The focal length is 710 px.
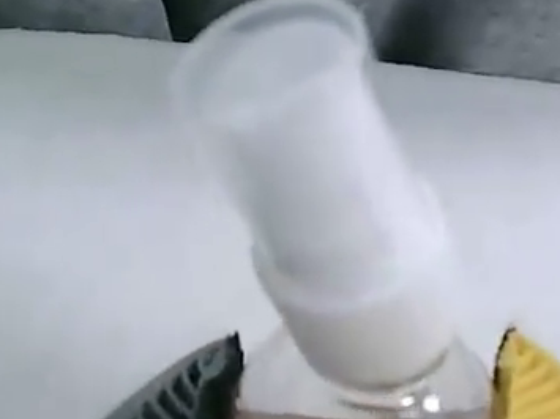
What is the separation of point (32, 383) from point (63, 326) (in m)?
0.017

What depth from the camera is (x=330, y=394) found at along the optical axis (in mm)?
103

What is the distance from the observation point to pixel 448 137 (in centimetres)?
24.3

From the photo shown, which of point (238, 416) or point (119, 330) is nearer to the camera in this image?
point (238, 416)

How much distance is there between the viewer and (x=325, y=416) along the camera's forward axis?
10.2 cm

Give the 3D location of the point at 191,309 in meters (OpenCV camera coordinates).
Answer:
(-0.025, 0.028, 0.200)

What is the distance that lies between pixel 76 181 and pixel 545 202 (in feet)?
0.489

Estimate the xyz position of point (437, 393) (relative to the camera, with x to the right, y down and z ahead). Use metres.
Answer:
(0.023, 0.027, 0.103)

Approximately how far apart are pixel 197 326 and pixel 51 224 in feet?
0.187

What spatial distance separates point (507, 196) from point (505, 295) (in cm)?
3.9

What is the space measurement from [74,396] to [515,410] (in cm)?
12.3

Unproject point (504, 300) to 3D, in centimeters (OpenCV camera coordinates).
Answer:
(6.5, 2.6, 20.3)

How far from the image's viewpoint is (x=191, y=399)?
10.5 centimetres

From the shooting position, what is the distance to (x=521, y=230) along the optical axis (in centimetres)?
21.9

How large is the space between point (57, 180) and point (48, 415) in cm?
7.7

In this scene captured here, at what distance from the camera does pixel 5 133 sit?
238mm

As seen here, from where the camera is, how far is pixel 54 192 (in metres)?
0.223

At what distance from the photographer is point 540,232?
219 millimetres

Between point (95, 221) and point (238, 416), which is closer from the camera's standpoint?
point (238, 416)

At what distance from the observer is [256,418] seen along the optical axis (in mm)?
107
